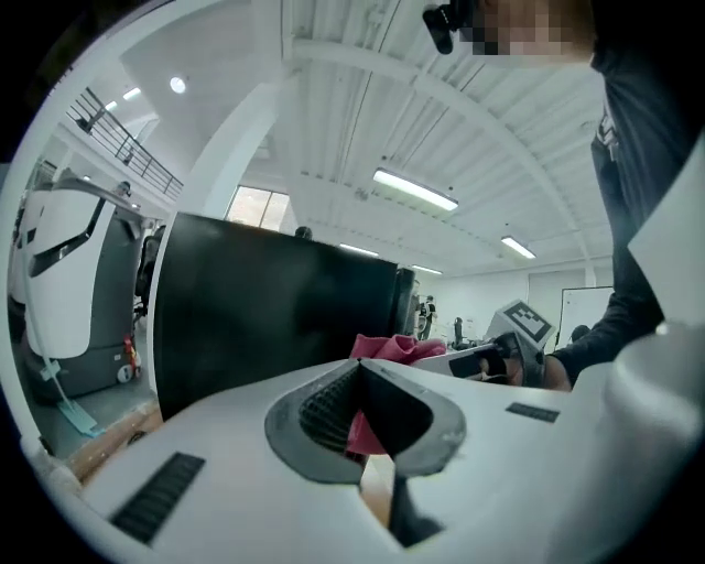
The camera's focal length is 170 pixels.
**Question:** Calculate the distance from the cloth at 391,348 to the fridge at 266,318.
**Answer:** 17.3 centimetres

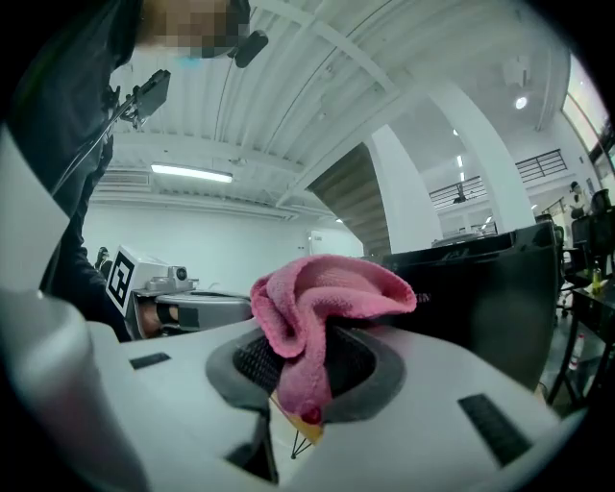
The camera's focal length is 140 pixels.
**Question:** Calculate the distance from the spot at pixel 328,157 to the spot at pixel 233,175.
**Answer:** 172.3 centimetres

